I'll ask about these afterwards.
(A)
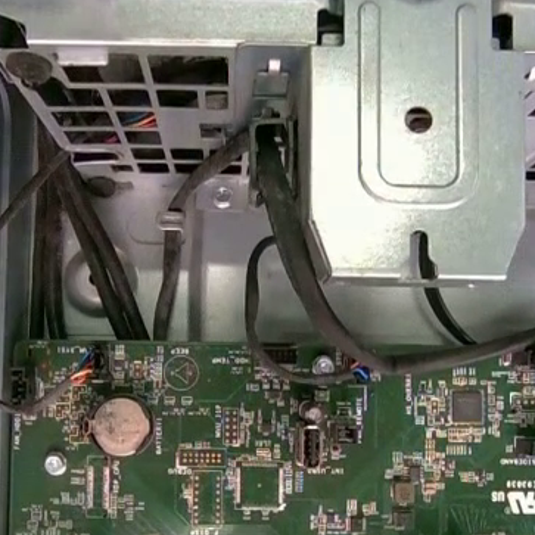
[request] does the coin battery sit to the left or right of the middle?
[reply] Left
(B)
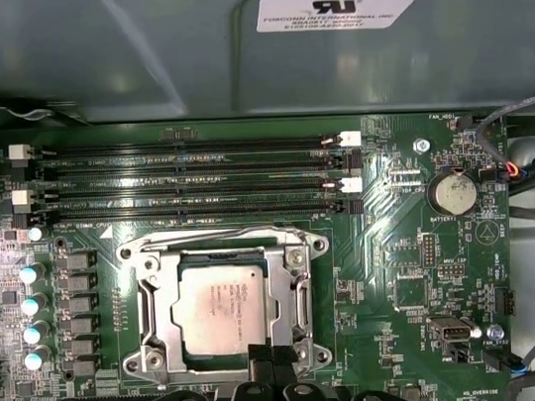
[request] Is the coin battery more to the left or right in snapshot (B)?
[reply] Right
